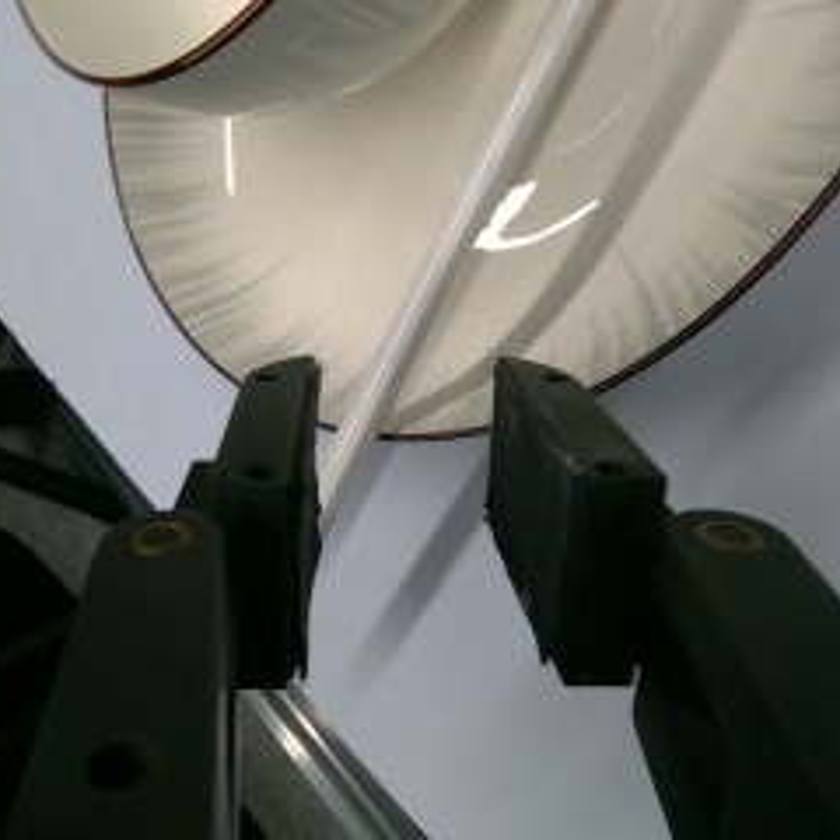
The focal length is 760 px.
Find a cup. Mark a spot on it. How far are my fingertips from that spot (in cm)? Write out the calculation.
Where the fingertips would meet: pixel (421, 470), depth ≈ 11.4 cm
Cup: pixel (225, 57), depth ≈ 11.5 cm
Ahead = object depth − fingertip depth = 11.5 − 11.4 = 0.1 cm
Right of the fingertips ≈ -3.0 cm
Down from the fingertips ≈ -6.3 cm
Straight-line distance = √(ahead² + right² + down²) = √(0.1² + (-3.0)² + (-6.3)²) = 7.0 cm
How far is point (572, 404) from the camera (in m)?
0.088
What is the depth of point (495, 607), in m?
0.169
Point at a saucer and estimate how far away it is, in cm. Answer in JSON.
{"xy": [726, 99], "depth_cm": 13.2}
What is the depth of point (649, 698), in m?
0.073
